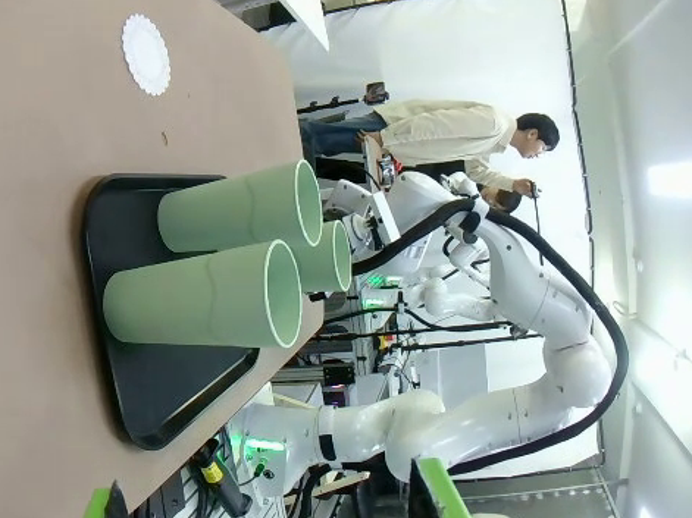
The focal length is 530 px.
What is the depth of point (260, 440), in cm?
93.0
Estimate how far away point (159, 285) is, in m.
0.41
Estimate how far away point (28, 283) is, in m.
0.37
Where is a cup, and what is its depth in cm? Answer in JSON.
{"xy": [268, 204], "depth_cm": 47.9}
